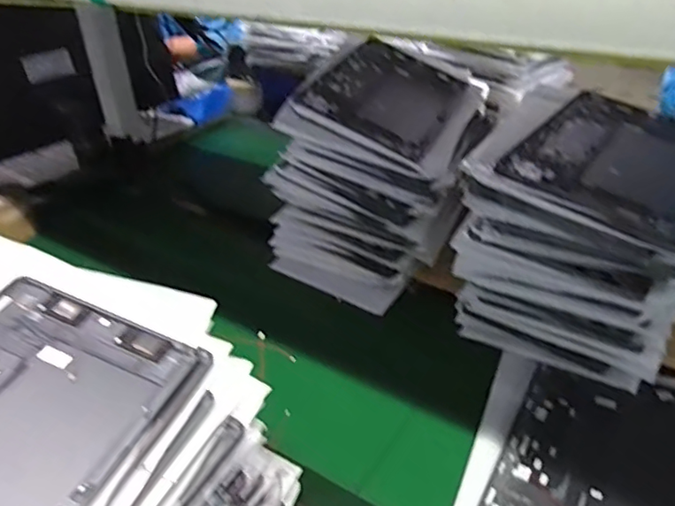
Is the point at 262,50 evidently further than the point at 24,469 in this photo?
Yes

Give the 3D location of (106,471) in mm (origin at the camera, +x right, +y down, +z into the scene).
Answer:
(-142, 134, 353)

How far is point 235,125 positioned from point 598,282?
3.049 feet

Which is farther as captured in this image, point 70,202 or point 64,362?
point 70,202

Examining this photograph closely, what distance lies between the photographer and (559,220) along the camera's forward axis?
490 mm

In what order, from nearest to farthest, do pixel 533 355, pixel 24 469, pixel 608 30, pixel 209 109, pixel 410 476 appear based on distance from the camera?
pixel 608 30 < pixel 24 469 < pixel 410 476 < pixel 533 355 < pixel 209 109

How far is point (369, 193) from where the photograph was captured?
69.4 centimetres

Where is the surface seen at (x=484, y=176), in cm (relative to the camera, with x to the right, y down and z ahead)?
(13.2, -6.9, 50.9)

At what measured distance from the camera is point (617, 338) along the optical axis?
55.9 centimetres

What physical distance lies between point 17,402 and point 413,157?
459 mm

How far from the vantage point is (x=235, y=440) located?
41.4 centimetres

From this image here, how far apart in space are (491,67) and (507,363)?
56.6 centimetres

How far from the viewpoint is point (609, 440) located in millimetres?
556

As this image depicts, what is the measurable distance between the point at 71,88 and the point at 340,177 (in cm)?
60.1

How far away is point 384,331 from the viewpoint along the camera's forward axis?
102.8cm

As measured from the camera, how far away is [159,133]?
1.182 meters

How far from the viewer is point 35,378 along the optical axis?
0.395 meters

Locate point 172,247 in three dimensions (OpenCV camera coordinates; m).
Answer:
(-0.290, -0.010, 1.008)

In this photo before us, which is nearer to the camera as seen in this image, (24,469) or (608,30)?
(608,30)

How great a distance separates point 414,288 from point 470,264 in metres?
0.415

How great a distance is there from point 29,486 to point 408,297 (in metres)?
0.737

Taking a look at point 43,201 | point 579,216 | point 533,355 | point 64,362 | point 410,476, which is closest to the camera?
point 64,362

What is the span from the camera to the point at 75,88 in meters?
1.021
